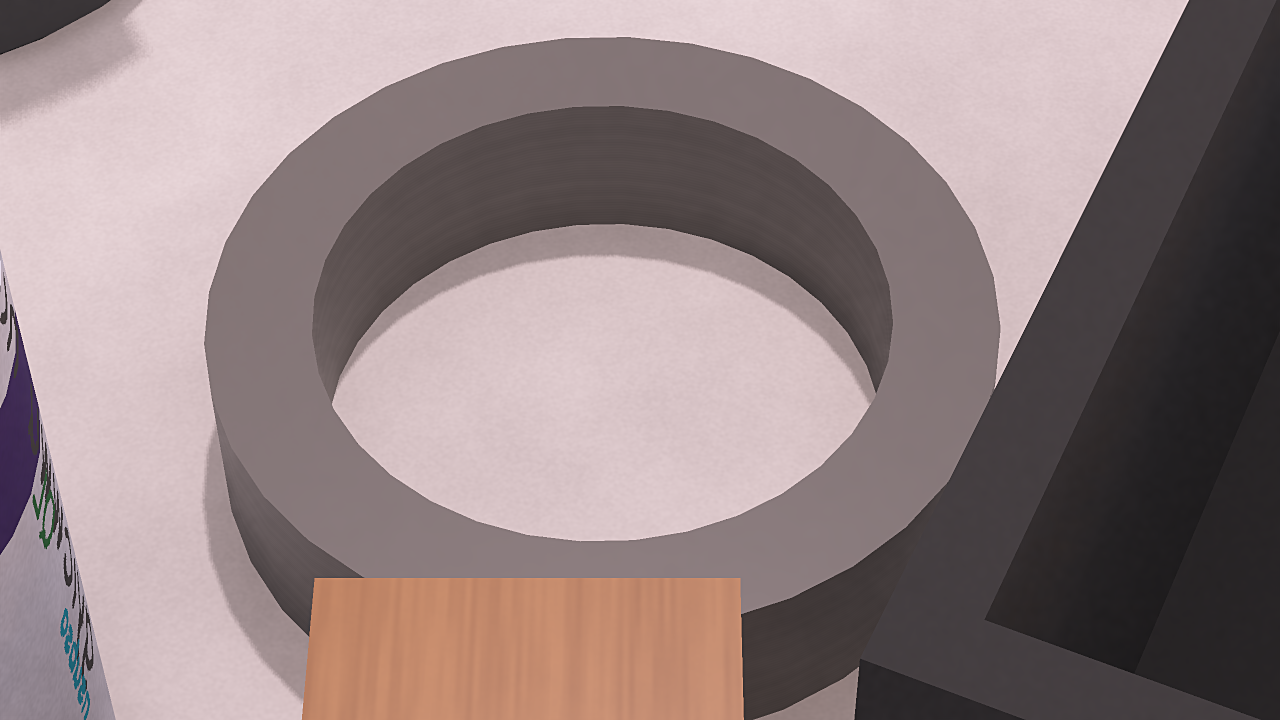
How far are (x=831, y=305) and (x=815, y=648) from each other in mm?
66

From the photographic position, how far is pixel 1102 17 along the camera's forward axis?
1.507 feet

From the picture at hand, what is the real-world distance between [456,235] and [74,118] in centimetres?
6.6

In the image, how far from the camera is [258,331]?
38.6cm

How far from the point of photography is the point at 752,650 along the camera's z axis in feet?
1.19

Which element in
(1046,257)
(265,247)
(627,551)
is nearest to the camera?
(627,551)

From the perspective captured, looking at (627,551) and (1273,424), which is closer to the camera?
(627,551)

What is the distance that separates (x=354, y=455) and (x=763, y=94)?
8.4 cm

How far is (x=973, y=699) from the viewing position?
233mm

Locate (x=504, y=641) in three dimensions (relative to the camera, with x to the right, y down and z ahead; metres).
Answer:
(-0.014, 0.030, 0.315)

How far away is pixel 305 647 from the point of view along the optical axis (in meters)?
0.38

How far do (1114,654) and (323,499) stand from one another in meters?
0.10

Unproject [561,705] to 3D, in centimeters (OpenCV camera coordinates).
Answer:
(-0.8, 3.6, 30.9)

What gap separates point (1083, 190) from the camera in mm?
435

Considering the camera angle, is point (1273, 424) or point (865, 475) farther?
point (1273, 424)

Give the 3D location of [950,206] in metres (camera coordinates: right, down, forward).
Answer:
(0.042, -0.021, 0.400)

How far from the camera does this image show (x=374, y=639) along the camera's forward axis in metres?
0.32

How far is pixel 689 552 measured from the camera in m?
0.36

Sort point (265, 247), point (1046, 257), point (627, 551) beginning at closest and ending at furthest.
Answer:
point (627, 551)
point (265, 247)
point (1046, 257)

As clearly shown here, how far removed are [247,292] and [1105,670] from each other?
0.18 meters

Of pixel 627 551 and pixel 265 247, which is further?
pixel 265 247

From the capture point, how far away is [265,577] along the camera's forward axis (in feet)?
1.27

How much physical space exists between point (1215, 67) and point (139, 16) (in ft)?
0.74
